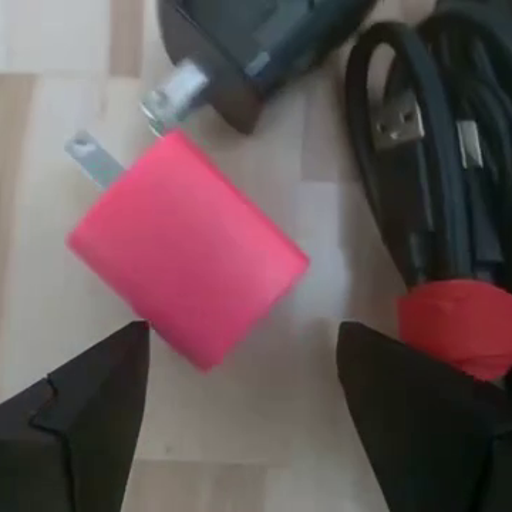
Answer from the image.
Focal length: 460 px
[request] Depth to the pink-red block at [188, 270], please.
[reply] 90 mm
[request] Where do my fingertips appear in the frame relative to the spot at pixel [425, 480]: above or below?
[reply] Above
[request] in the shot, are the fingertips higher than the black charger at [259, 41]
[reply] No
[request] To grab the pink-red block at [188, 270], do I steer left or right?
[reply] Left
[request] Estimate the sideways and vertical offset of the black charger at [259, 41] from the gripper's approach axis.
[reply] Right 1 mm, up 64 mm
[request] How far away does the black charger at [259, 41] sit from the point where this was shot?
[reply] 92 mm
